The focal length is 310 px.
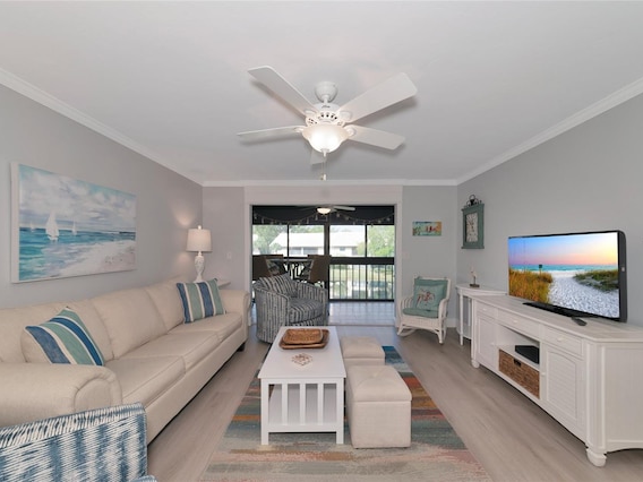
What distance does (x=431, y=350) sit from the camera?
3839 millimetres

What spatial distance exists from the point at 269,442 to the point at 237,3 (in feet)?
8.12

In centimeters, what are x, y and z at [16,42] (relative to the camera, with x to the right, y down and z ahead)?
(-160, -104, 160)

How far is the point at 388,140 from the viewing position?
2.11 metres

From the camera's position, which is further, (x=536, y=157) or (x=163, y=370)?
(x=536, y=157)

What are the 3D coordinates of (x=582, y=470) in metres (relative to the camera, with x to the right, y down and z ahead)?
(1.54, 1.35, 1.80)

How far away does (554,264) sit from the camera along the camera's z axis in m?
2.51

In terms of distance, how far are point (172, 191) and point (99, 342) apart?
2.38 metres

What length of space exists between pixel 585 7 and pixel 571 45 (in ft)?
0.96

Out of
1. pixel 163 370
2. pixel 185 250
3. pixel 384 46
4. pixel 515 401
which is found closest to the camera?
pixel 384 46

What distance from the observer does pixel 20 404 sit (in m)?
1.26

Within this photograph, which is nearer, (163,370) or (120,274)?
(163,370)

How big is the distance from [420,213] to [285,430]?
12.4ft

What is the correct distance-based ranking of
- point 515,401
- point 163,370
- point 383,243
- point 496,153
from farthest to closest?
point 383,243 → point 496,153 → point 515,401 → point 163,370

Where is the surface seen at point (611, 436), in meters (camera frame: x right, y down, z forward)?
(1.73, 1.16, 1.82)

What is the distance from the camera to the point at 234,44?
1597mm

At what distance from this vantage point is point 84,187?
2.51m

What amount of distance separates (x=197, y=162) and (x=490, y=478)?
4048 millimetres

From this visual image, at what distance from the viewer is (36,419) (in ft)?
4.12

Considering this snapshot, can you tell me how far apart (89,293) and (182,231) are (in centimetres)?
180

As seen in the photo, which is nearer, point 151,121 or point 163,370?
point 163,370

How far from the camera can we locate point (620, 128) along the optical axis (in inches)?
85.3

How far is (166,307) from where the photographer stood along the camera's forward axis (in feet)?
9.92
